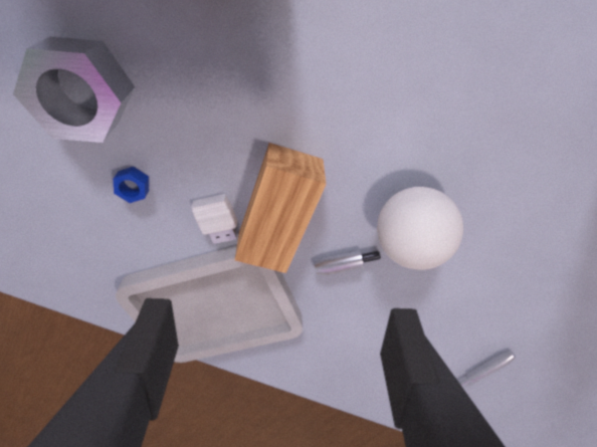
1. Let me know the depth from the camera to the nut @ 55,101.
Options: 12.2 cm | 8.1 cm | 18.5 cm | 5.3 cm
18.5 cm
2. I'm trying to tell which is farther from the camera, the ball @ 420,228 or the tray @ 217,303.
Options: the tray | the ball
the tray
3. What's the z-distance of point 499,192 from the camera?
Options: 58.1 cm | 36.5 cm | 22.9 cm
22.9 cm
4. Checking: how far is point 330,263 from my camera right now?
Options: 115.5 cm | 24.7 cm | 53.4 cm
24.7 cm
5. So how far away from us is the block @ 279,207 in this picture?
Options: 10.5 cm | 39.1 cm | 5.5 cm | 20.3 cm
20.3 cm
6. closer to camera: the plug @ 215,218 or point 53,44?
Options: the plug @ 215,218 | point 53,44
point 53,44
